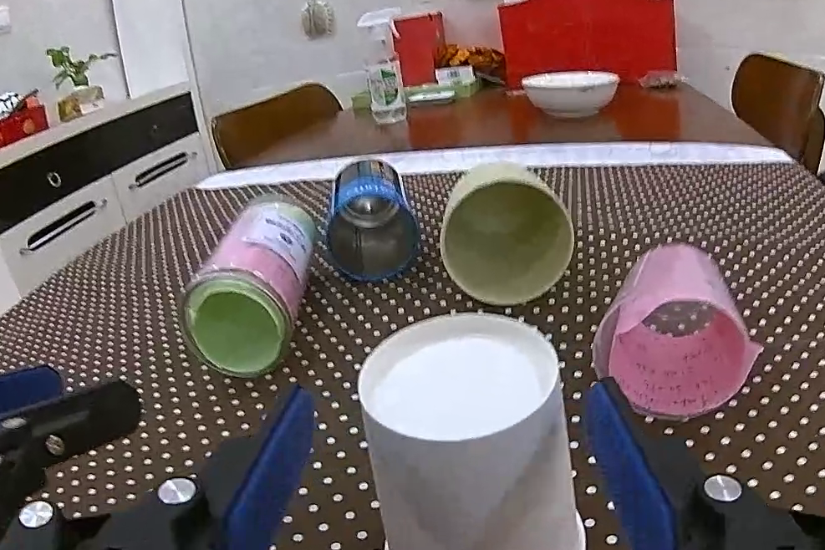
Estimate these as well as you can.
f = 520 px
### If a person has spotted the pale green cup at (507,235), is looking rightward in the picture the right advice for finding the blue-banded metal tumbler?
No.

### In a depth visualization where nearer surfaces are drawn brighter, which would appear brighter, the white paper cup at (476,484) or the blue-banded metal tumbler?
The white paper cup.

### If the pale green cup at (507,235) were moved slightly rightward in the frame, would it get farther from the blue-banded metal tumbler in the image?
Yes.

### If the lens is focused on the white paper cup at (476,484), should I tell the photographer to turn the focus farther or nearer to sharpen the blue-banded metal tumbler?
Farther.

